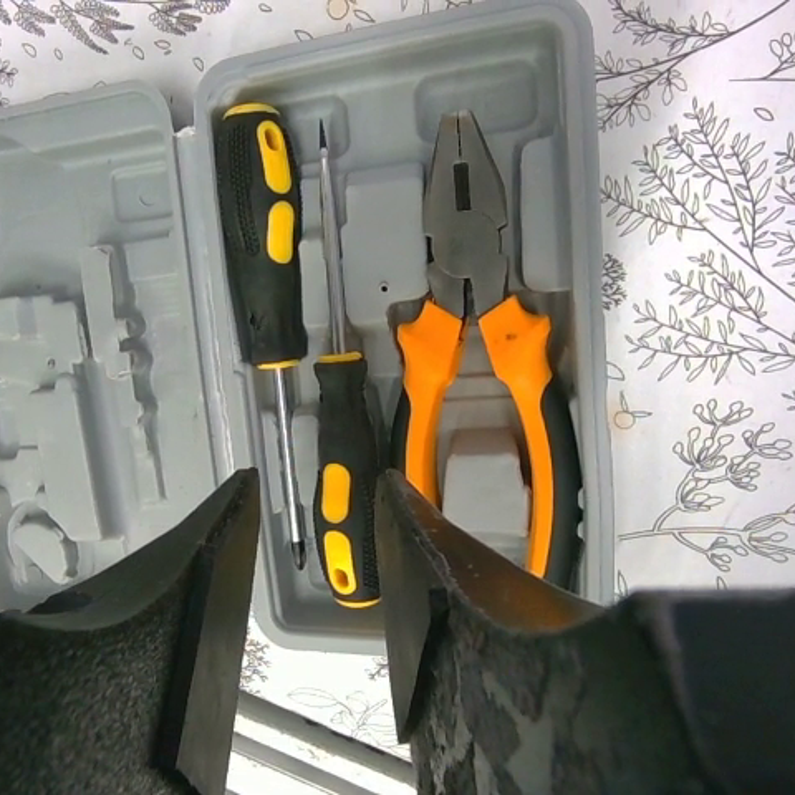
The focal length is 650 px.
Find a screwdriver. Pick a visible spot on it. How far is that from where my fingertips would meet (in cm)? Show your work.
Where the fingertips would meet: pixel (315, 486), depth ≈ 14.9 cm
Screwdriver: pixel (252, 144), depth ≈ 19.9 cm
Ahead = object depth − fingertip depth = 19.9 − 14.9 = 5.0 cm
Right of the fingertips ≈ -2.0 cm
Down from the fingertips ≈ -9.9 cm
Distance = √(ahead² + right² + down²) = √(5.0² + (-2.0)² + (-9.9)²) = 11.3 cm
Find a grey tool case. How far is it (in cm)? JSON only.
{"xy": [78, 381], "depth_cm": 24.9}
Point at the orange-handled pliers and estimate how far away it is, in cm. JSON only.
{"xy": [466, 207], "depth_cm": 19.0}
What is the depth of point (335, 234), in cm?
20.7
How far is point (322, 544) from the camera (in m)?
0.214
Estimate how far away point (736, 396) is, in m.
0.199
